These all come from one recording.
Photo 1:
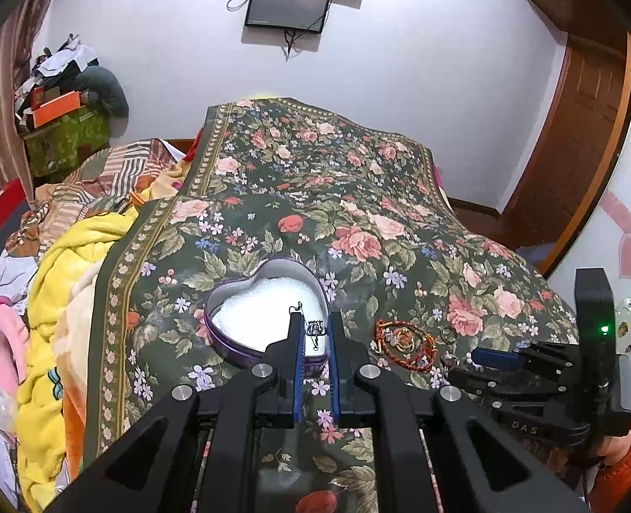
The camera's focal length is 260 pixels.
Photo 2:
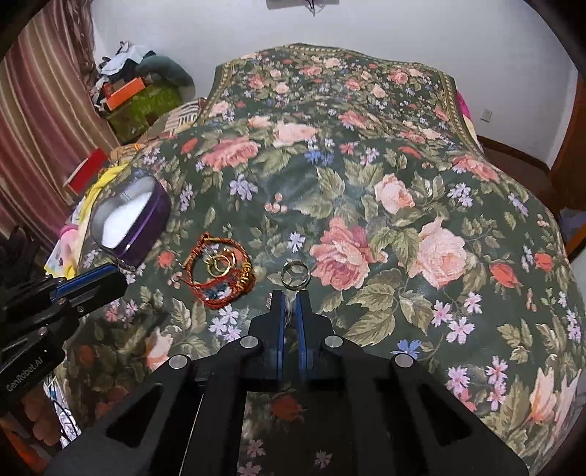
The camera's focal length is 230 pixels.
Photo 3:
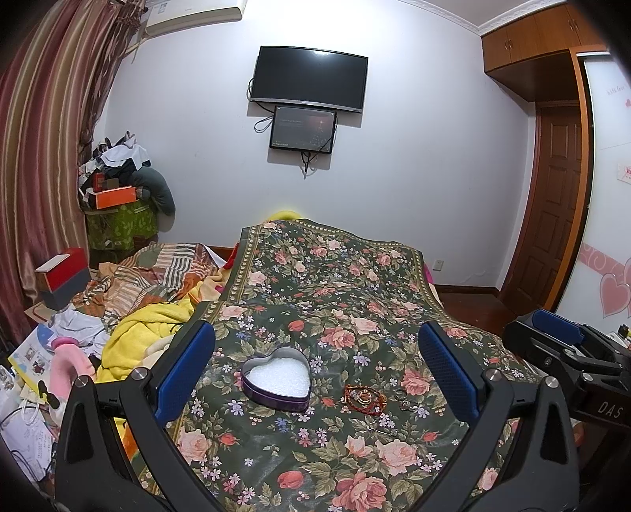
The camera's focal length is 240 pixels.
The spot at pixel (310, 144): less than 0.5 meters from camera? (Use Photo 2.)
Yes
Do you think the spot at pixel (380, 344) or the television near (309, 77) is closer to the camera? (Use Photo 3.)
Looks like the spot at pixel (380, 344).
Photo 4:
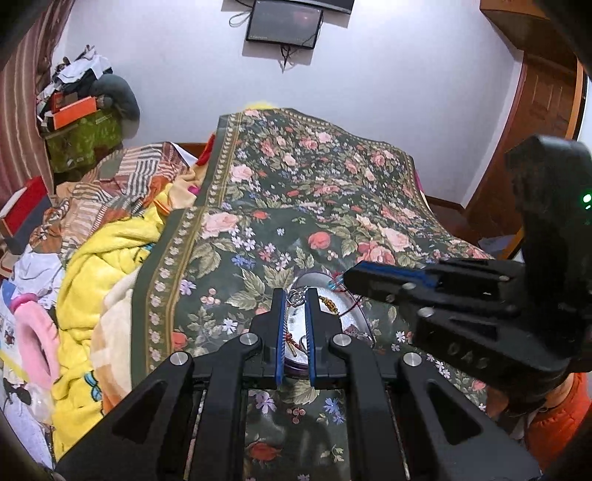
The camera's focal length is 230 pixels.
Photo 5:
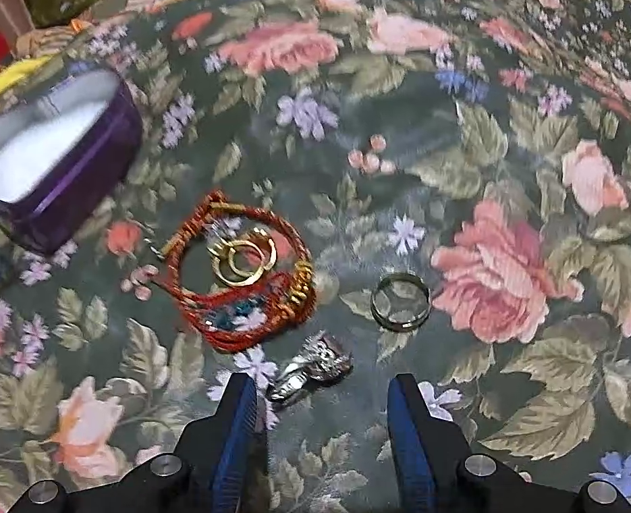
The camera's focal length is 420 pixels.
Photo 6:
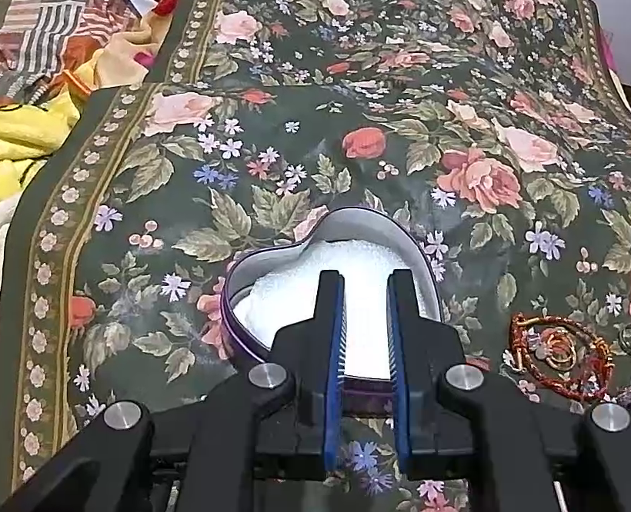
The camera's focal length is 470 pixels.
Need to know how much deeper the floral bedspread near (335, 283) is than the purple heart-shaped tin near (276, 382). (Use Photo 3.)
It's 0.420 meters farther away.
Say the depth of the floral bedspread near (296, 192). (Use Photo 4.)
That's 0.514 meters.
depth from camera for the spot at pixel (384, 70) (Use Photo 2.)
Depth: 0.454 meters.
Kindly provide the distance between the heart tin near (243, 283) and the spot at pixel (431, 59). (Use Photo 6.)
Roughly 0.379 meters in a straight line.
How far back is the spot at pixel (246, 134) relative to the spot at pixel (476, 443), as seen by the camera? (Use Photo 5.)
0.073 meters more distance.
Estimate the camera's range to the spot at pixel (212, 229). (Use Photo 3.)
The camera is 1.622 meters from the spot at pixel (212, 229).
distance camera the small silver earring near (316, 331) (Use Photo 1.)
I'd estimate 0.120 meters.
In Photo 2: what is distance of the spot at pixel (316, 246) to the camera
The spot at pixel (316, 246) sits about 0.168 meters away.
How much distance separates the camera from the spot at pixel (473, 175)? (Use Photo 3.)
About 1.567 meters from the camera.
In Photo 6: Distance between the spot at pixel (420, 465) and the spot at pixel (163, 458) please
Somewhere around 0.043 meters.
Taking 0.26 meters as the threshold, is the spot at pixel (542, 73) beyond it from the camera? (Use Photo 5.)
No
